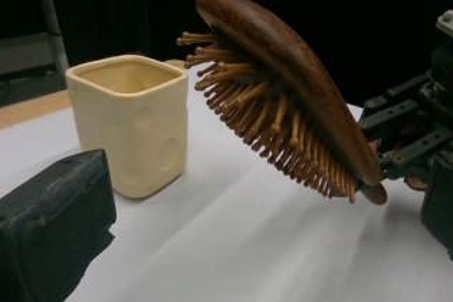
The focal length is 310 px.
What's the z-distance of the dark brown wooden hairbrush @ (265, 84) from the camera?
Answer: 15.9 centimetres
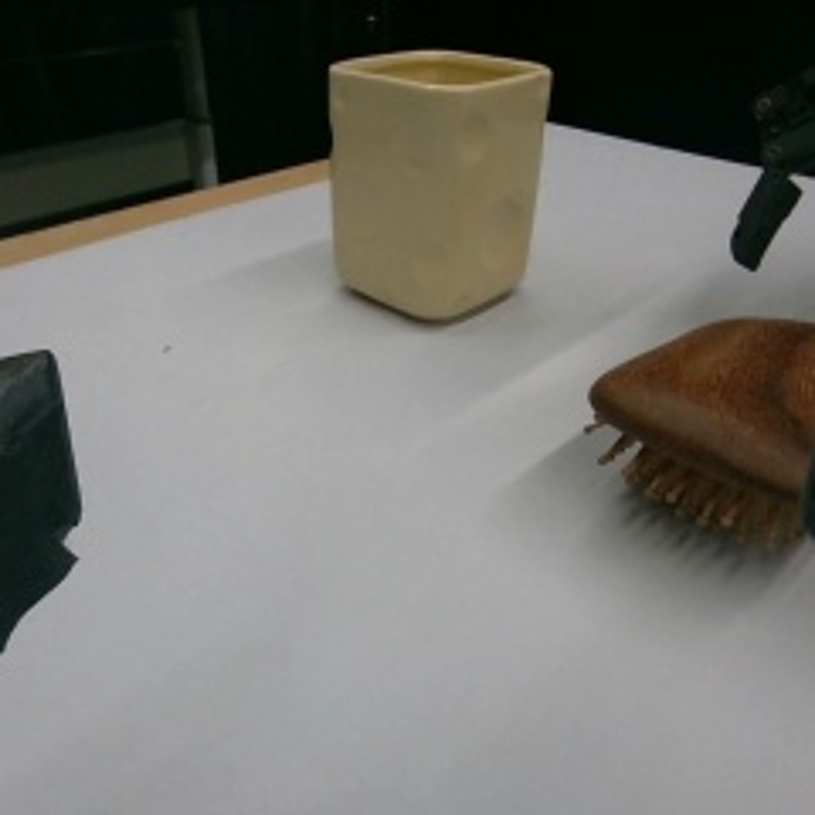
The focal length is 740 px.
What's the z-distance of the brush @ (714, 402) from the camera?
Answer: 22.8 centimetres
